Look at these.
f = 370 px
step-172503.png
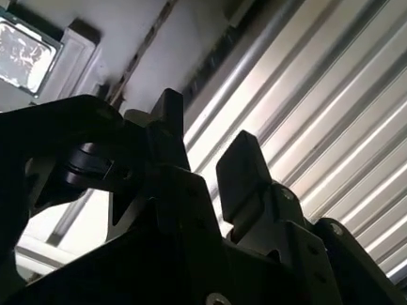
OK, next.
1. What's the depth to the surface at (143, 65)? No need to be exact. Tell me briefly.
Somewhere near 21cm.
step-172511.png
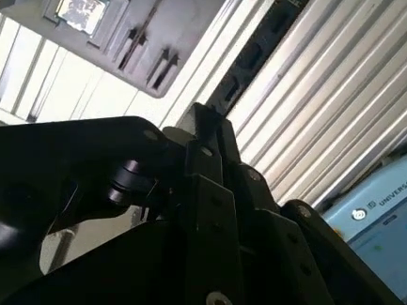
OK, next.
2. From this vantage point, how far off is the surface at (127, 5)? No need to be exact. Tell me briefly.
Close to 32cm.
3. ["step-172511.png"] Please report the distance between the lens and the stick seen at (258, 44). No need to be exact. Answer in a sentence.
It's roughly 14cm from the lens.
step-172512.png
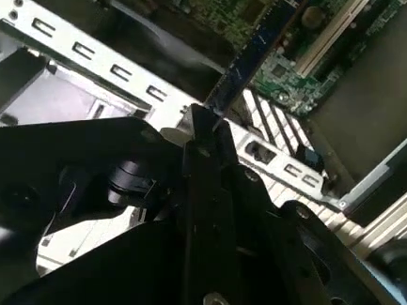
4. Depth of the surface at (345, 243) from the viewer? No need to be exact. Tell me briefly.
About 51cm from the camera.
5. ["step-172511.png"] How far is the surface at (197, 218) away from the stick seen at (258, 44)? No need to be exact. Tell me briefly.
About 8cm.
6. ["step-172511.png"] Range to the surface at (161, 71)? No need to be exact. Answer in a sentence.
Its depth is about 34cm.
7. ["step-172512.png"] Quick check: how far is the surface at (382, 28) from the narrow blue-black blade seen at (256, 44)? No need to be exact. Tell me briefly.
Just about 27cm.
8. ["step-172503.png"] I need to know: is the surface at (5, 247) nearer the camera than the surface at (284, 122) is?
Yes
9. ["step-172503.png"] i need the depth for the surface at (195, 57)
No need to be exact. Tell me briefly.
21cm from the camera.
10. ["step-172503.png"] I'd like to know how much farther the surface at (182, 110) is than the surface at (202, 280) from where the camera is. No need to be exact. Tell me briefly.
7cm.
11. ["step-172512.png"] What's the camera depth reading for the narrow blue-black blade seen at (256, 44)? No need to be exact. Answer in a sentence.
The depth is 14cm.
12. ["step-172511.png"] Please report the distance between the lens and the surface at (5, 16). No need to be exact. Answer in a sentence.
It's 33cm away.
